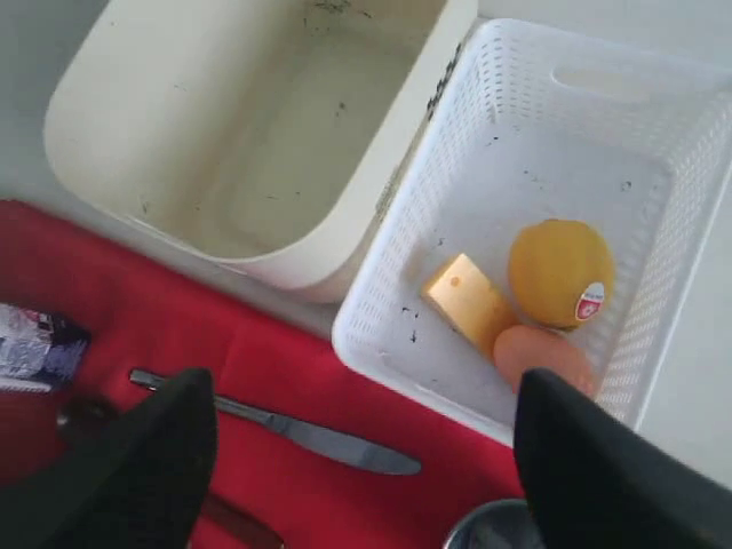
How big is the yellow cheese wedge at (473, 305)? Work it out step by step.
Real size ≈ 5.5 cm
Opposite edges: (438, 270), (500, 332)
Apparent size = sqrt((500 - 438)^2 + (332 - 270)^2) = 88 px
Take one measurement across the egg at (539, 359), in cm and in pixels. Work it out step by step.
Real size ≈ 5.3 cm
Opposite edges: (495, 357), (589, 362)
Apparent size = sqrt((589 - 495)^2 + (362 - 357)^2) = 94 px
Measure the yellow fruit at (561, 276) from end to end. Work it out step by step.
Real size ≈ 6.0 cm
Opposite edges: (561, 221), (561, 327)
Apparent size = 327 - 221 = 106 px
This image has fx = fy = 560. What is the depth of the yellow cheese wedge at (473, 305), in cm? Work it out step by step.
Distance = focal length * real size / apparent size = 560 * 5.5 / 88 = 35.0 cm
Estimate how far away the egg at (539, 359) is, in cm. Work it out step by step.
Distance = focal length * real size / apparent size = 560 * 5.3 / 94 = 31.6 cm
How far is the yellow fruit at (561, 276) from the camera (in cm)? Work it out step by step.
Distance = focal length * real size / apparent size = 560 * 6.0 / 106 = 31.7 cm
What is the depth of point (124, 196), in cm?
34.0
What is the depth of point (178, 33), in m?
0.36
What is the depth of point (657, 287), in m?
0.30
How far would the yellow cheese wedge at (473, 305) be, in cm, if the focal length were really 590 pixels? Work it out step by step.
Distance = focal length * real size / apparent size = 590 * 5.5 / 88 = 36.9 cm
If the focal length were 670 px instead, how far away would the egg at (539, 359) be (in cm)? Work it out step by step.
Distance = focal length * real size / apparent size = 670 * 5.3 / 94 = 37.8 cm
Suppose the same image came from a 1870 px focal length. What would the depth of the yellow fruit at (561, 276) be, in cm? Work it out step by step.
Distance = focal length * real size / apparent size = 1870 * 6.0 / 106 = 105.8 cm
